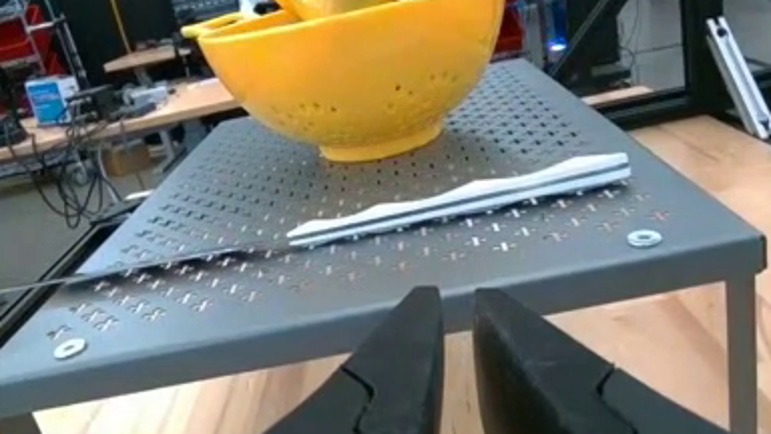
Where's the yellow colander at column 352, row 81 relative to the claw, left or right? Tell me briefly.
That's left.
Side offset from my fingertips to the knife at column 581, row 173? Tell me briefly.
Should be 5 cm to the right.
